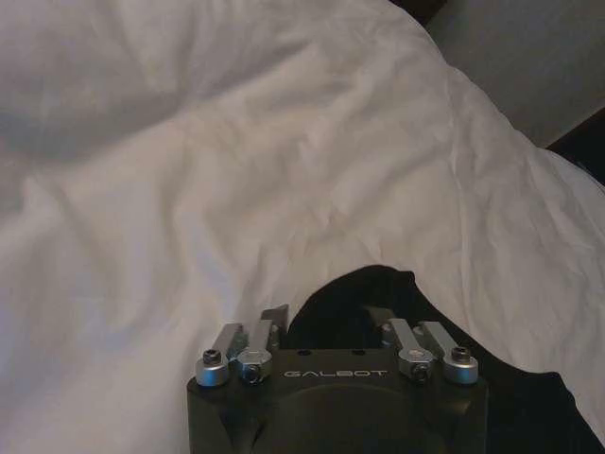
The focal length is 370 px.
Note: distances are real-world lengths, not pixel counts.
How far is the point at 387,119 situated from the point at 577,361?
39.5 centimetres

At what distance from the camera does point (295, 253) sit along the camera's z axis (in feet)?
0.88

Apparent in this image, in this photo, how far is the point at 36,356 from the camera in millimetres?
150

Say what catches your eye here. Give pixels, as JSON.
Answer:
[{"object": "black T-shirt", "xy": [364, 294]}]

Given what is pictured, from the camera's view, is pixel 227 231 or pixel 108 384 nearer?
pixel 108 384

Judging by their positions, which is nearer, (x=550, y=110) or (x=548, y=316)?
(x=548, y=316)

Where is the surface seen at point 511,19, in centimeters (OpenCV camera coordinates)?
(148.9, -151.8, 265.4)

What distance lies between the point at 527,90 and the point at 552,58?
256 millimetres

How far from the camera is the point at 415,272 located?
1.142 ft

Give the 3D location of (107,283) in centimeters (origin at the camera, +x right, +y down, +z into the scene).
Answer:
(-9.6, 2.5, 18.1)

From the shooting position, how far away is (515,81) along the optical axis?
2.88 meters

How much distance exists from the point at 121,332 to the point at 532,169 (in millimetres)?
1142

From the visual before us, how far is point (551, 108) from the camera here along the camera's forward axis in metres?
2.94

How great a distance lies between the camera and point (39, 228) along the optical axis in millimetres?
172

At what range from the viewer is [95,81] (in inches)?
8.91

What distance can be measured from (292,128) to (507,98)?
321.1 cm

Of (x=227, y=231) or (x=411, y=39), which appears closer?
(x=227, y=231)

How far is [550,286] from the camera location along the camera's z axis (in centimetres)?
54.2
